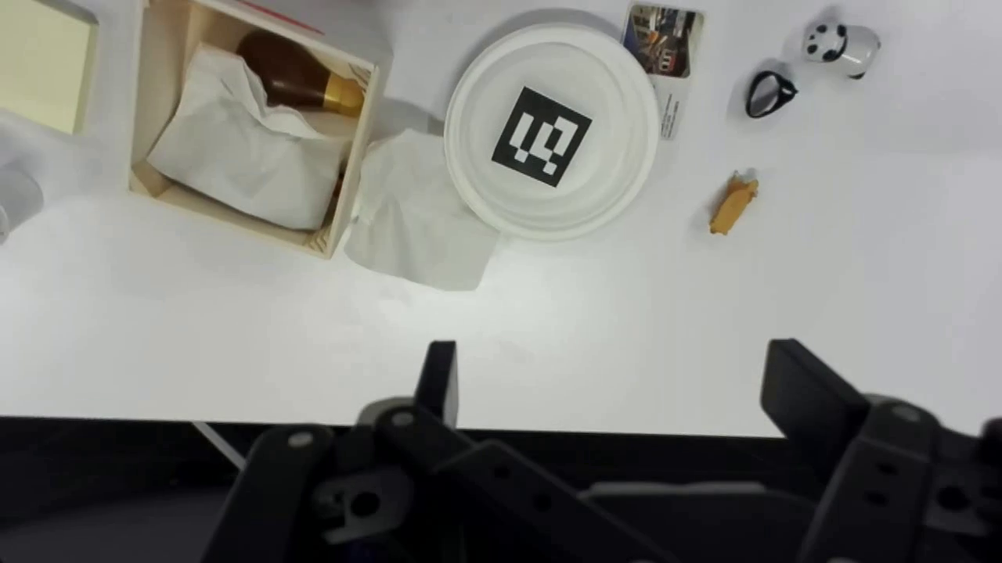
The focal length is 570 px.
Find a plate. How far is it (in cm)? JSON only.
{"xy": [614, 155], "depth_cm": 42.6}
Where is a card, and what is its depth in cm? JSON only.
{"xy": [664, 47], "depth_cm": 39.4}
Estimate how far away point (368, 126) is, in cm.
37.6
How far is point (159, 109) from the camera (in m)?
0.36
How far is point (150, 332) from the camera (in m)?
0.48
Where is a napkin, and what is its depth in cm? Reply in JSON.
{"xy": [423, 219], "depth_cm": 42.8}
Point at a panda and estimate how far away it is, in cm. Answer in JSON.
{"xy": [854, 52], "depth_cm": 39.3}
